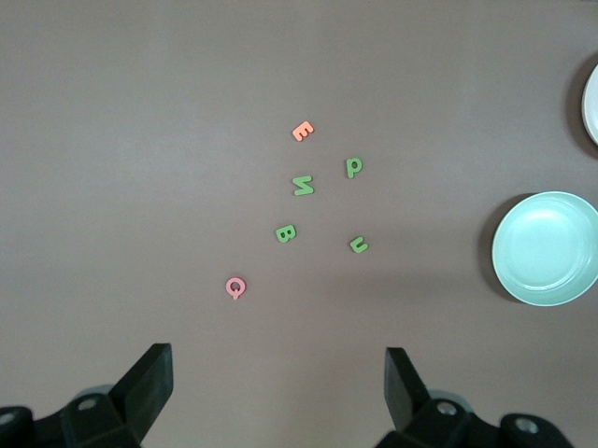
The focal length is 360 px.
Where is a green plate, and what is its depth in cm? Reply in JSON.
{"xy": [548, 248], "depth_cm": 63.2}
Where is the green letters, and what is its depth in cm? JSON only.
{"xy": [304, 186], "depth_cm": 62.2}
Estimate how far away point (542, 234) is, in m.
0.629
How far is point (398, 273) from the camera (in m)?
0.642
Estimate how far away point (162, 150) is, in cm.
61.5
